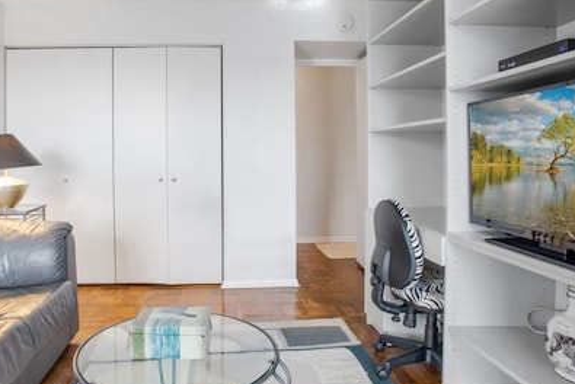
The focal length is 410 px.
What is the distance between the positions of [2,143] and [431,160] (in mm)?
3060

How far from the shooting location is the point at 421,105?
3101 millimetres

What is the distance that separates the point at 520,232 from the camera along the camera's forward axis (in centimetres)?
179

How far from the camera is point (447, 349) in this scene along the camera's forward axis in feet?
6.66

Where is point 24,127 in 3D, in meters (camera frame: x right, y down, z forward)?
(-2.29, -0.56, 3.20)

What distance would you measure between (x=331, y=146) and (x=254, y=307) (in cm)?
280

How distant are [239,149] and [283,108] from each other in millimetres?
524

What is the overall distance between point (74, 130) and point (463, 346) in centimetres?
315

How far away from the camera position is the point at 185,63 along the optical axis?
3359 millimetres

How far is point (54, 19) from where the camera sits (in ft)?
10.4

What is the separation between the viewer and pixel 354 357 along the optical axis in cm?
244

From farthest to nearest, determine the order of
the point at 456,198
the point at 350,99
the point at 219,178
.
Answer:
1. the point at 350,99
2. the point at 219,178
3. the point at 456,198

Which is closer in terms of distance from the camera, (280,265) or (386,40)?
(386,40)

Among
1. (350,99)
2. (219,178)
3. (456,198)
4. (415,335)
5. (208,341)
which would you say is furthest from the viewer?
(350,99)

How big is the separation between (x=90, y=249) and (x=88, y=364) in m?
2.26

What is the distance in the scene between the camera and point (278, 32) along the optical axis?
3473mm

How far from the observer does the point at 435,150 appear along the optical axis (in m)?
3.21

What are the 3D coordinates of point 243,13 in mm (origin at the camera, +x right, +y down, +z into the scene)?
(-391, -1558, 3400)

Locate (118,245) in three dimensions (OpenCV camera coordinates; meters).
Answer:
(-1.49, 0.47, 3.43)

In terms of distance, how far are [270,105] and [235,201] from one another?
0.90 meters

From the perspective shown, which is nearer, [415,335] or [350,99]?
[415,335]

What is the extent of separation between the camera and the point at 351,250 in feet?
16.4

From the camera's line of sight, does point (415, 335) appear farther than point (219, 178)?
No
